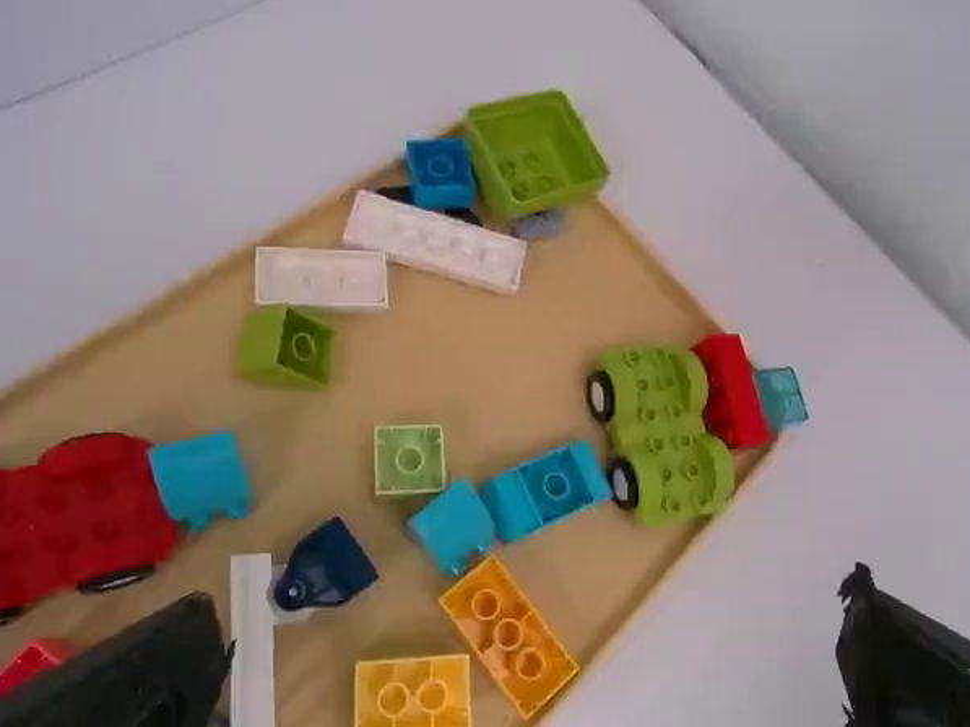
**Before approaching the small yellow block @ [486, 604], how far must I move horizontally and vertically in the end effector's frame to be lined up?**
21mm left; 139mm down

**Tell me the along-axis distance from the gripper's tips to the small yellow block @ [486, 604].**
146mm

